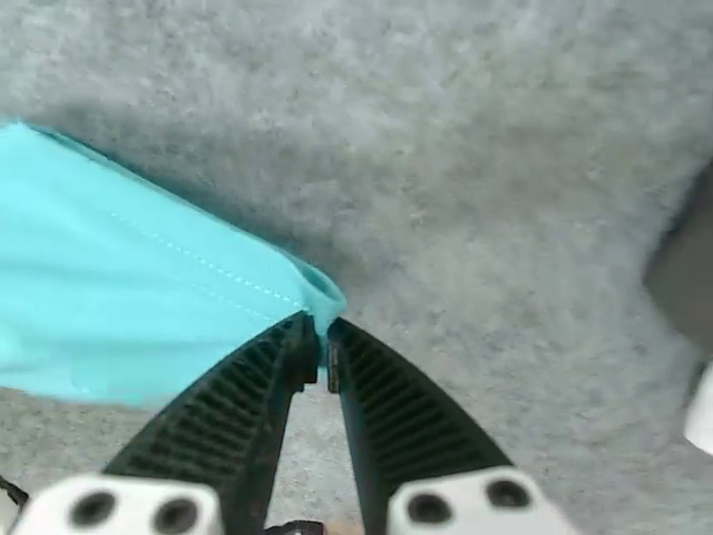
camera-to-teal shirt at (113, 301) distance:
0.171 m.
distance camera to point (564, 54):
0.129 m.
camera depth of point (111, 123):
0.145 m.
